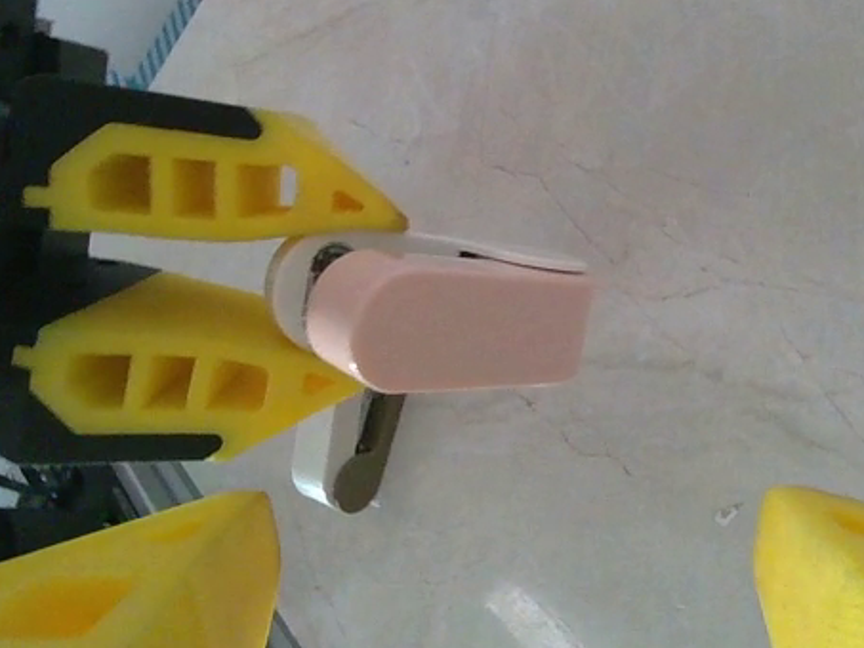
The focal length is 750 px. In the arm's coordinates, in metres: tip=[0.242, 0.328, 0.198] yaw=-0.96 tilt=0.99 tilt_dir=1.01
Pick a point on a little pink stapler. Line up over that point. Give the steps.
Little pink stapler: pixel (414, 311)
Going straight down, the gripper lands at: (803, 556)
Gap right in the image ≈ -0.023 m
Gap up in the image ≈ 0.034 m
Image right, in the arm's axes = (cos(yaw), sin(yaw)) = (cos(-0.96), sin(-0.96)) = (0.574, -0.819)
Image up, in the arm's axes = (-sin(yaw), cos(yaw)) = (0.819, 0.574)
Move = gap right · image right + gap up · image up = -0.023 · (0.574, -0.819) + 0.034 · (0.819, 0.574) = (0.015, 0.038) m
New position = tip + move = (0.242, 0.328) + (0.015, 0.038) = (0.257, 0.366) m
Length of the move = √(0.015² + 0.038²) = 0.041 m
Lined up already (within 0.02 m)? 0.041 ≥ 0.02, so no
